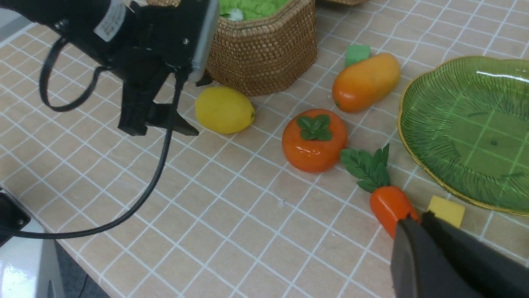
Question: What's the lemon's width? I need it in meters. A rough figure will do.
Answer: 0.08

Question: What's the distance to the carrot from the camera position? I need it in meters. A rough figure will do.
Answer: 0.41

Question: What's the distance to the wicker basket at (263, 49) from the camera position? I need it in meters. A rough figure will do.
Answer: 0.51

